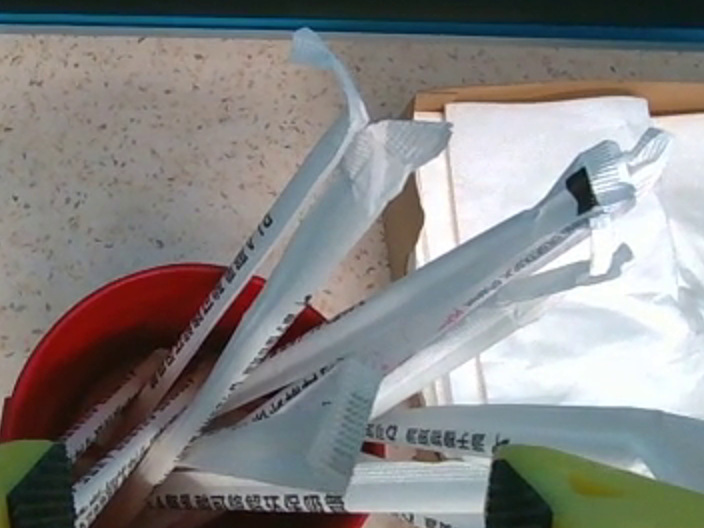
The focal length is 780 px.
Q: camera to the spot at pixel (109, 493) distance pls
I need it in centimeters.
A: 19.6 centimeters
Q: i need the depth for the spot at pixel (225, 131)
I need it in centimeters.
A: 35.5 centimeters
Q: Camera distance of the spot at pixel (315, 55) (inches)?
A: 6.5 inches
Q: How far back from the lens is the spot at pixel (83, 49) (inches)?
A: 13.8 inches
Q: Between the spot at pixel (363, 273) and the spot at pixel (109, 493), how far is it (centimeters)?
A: 17.5 centimeters
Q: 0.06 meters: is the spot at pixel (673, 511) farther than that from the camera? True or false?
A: true
